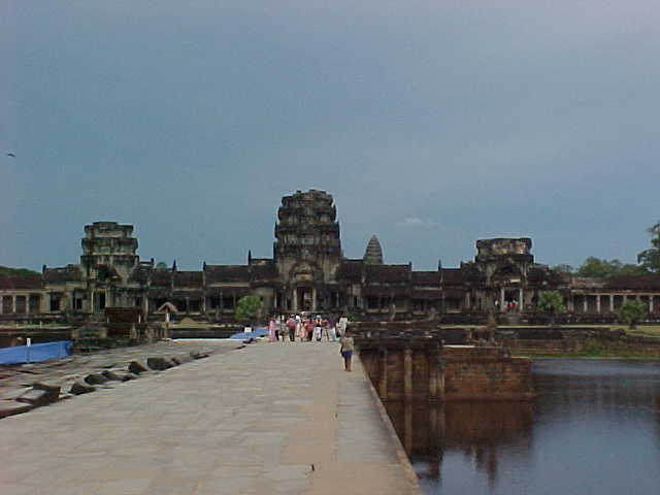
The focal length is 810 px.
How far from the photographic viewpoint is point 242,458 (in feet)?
34.9

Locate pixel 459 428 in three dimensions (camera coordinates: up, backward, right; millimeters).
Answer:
(-8046, -35875, 5754)

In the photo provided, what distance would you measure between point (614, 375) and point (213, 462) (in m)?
48.7

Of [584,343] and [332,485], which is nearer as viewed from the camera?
[332,485]

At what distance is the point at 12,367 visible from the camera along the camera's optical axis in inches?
1104

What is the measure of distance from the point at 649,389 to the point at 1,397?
40.6 metres

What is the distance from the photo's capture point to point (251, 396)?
1742 centimetres

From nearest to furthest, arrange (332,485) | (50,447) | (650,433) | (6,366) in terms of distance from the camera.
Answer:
(332,485), (50,447), (6,366), (650,433)

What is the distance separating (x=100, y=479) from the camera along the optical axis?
942cm

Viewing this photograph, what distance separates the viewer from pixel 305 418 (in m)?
14.2

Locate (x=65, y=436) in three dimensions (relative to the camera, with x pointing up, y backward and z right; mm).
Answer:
(-2876, -12266, -4021)

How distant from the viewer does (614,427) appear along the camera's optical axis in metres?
36.1

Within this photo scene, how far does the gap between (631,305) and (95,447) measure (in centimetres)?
7071

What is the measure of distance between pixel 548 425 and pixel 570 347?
33.4 meters

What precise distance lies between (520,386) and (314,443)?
31744 mm

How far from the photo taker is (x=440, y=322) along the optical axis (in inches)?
2859

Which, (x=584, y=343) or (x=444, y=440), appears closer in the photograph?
(x=444, y=440)

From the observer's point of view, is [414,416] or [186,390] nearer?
[186,390]

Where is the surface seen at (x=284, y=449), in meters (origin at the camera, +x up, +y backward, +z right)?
(-2.81, -11.23, -0.64)

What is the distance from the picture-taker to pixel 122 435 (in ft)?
40.8

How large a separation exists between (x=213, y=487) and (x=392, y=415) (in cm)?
2987

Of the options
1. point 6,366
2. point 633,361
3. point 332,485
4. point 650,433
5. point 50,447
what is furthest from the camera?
point 633,361

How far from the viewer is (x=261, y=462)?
408 inches
